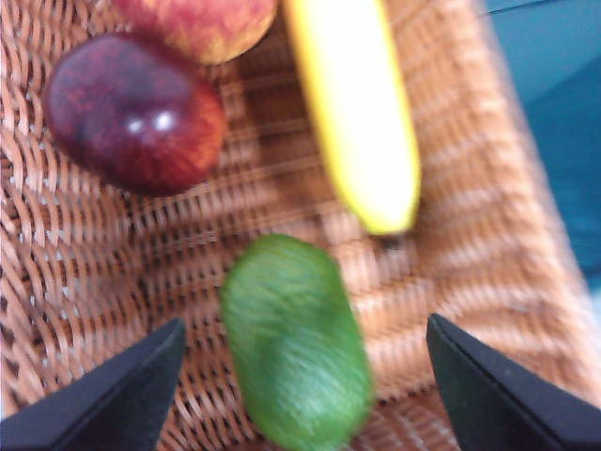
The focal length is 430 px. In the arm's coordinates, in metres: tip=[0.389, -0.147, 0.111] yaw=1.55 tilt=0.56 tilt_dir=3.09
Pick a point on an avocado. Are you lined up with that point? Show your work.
Avocado: at (296, 346)
Spot straight below the gripper: (308, 325)
Gap right in the picture: about -0.004 m
Gap up in the picture: about -0.007 m
Picture right, in the arm's axes = (cos(yaw), sin(yaw)) = (cos(1.55), sin(1.55)) = (0.021, 1.000)
Picture up, in the arm's axes = (-sin(yaw), cos(yaw)) = (-1.000, 0.021)
Move = gap right * picture right + gap up * picture up = -0.004 * (0.021, 1.000) + (-0.007) * (-1.000, 0.021) = (0.007, -0.004) m
Target = tip + move = (0.389, -0.147) + (0.007, -0.004) = (0.396, -0.151) m
Distance to move = sqrt(0.007^2 + (-0.004)^2) = 0.008 m
Lined up (within 0.02 m)? 0.008 < 0.02, so yes
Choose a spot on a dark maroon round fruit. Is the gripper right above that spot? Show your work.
Dark maroon round fruit: at (135, 112)
Spot straight below the gripper: (308, 325)
Gap right in the picture: about -0.061 m
Gap up in the picture: about 0.074 m
Picture right, in the arm's axes = (cos(yaw), sin(yaw)) = (cos(1.55), sin(1.55)) = (0.021, 1.000)
Picture up, in the arm's axes = (-sin(yaw), cos(yaw)) = (-1.000, 0.021)
Move = gap right * picture right + gap up * picture up = -0.061 * (0.021, 1.000) + 0.074 * (-1.000, 0.021) = (-0.075, -0.059) m
Target = tip + move = (0.389, -0.147) + (-0.075, -0.059) = (0.314, -0.206) m
Distance to move = sqrt((-0.075)^2 + (-0.059)^2) = 0.095 m
Lined up (within 0.02 m)? 0.095 >= 0.02, so no
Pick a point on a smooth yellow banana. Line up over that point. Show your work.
Smooth yellow banana: at (358, 112)
Spot straight below the gripper: (308, 325)
Gap right in the picture: about 0.021 m
Gap up in the picture: about 0.084 m
Picture right, in the arm's axes = (cos(yaw), sin(yaw)) = (cos(1.55), sin(1.55)) = (0.021, 1.000)
Picture up, in the arm's axes = (-sin(yaw), cos(yaw)) = (-1.000, 0.021)
Move = gap right * picture right + gap up * picture up = 0.021 * (0.021, 1.000) + 0.084 * (-1.000, 0.021) = (-0.084, 0.023) m
Target = tip + move = (0.389, -0.147) + (-0.084, 0.023) = (0.305, -0.124) m
Distance to move = sqrt((-0.084)^2 + 0.023^2) = 0.087 m
Already lined up (within 0.02 m)? 0.087 >= 0.02, so no
